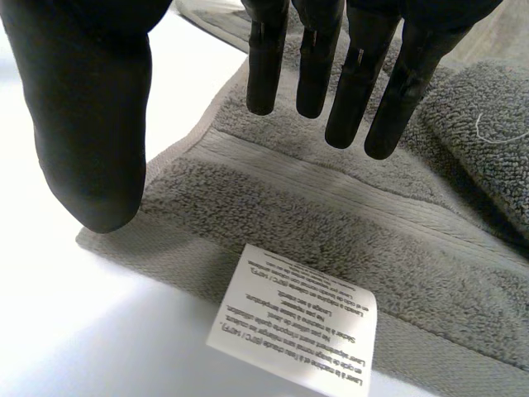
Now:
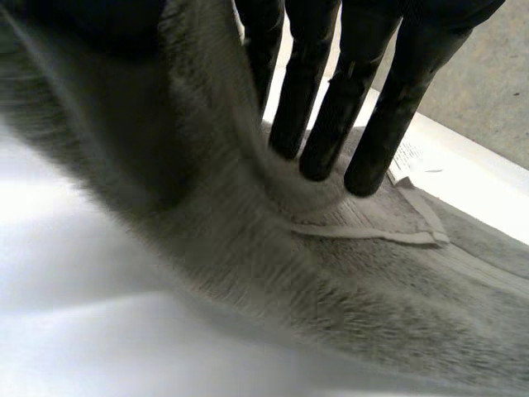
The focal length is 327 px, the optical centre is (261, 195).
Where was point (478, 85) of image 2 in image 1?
out of view
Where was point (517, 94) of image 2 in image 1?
out of view
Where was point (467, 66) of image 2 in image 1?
out of view
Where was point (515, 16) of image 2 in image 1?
out of view
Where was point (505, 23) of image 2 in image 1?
out of view
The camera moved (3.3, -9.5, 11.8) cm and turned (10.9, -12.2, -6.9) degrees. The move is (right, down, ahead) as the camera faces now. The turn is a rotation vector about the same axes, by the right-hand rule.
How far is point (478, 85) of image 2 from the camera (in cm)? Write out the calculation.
Same point in image 1: out of view, so can't triangulate
Depth by eye ≈ 60.6 cm
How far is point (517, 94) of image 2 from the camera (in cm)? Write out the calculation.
Same point in image 1: out of view, so can't triangulate
Depth by eye ≈ 55.6 cm
